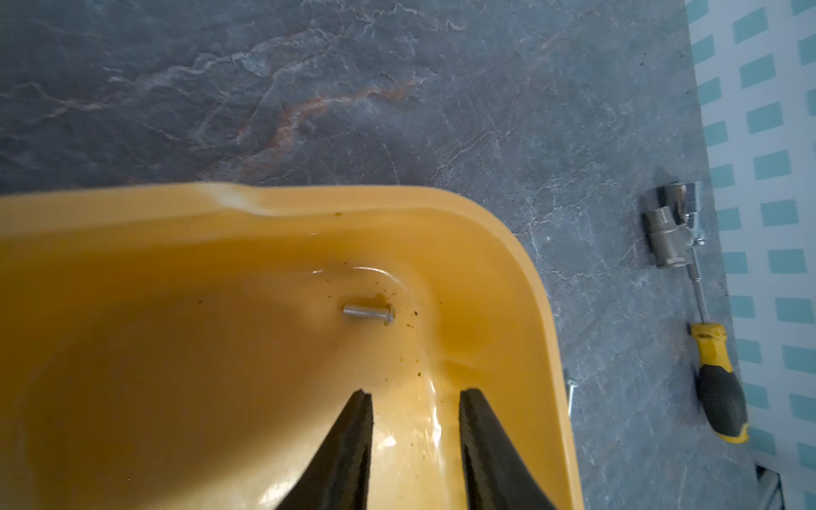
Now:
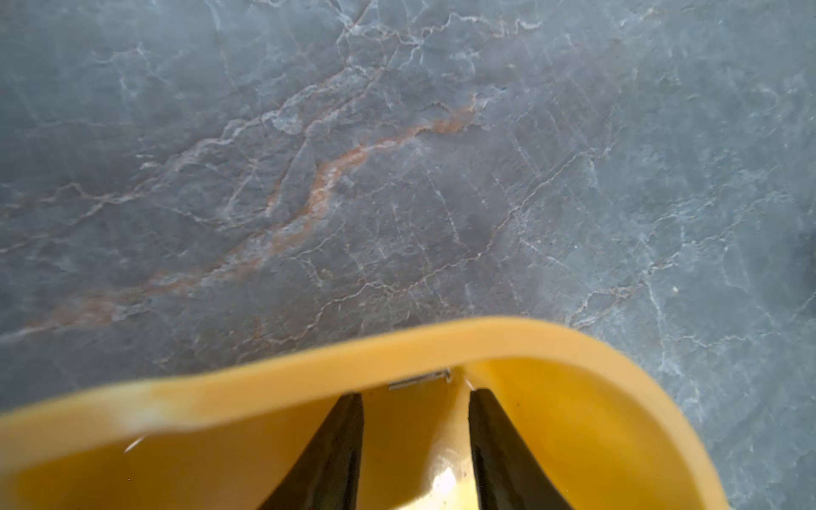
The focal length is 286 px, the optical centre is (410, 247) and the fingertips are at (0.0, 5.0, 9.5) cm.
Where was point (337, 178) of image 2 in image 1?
[300, 120]
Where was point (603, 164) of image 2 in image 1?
[504, 142]
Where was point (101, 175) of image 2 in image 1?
[65, 80]
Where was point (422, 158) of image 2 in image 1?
[372, 116]
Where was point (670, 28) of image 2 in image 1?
[552, 52]
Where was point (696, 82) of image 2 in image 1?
[567, 95]
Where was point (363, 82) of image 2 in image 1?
[324, 44]
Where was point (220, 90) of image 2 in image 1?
[191, 24]
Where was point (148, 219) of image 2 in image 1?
[118, 130]
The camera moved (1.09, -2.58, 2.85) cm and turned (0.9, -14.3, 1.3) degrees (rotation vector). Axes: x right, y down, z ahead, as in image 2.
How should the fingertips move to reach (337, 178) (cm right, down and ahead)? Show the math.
Same point in image 1: (300, 120)
Lens distortion: small, but non-square pixels can throw off triangulation
Depth by eye ≈ 10.9 cm
Right of the camera = (x − centre x) × depth / focal length = (337 − 410) × 10.9 / 286 = -2.8 cm
Down from the camera = (y − centre y) × depth / focal length = (178 − 247) × 10.9 / 286 = -2.6 cm
From the fingertips = (right, down, depth) − fingertips = (-2.8, -2.6, 10.9) − (0.0, 5.0, 9.5) = (-2.8, -7.6, 1.4) cm
Between the fingers? no
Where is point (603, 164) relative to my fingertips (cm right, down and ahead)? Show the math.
Same point in image 1: (504, 142)
Lens distortion: small, but non-square pixels can throw off triangulation
Depth by eye ≈ 14.2 cm
Right of the camera ≈ 9.6 cm
Down from the camera ≈ -3.9 cm
From the fingertips = (right, down, depth) − fingertips = (9.6, -3.9, 14.2) − (0.0, 5.0, 9.5) = (9.6, -8.9, 4.7) cm
Between the fingers? no
